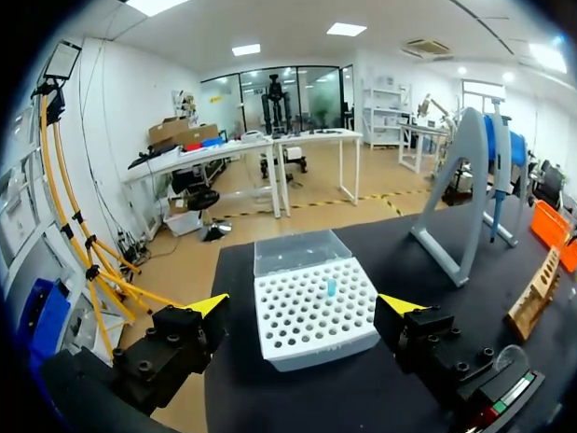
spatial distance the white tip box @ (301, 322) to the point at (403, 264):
22 cm
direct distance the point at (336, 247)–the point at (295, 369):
19 cm
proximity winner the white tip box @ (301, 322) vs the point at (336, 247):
The white tip box @ (301, 322)
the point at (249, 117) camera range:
503 cm
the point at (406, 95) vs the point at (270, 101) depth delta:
90 cm
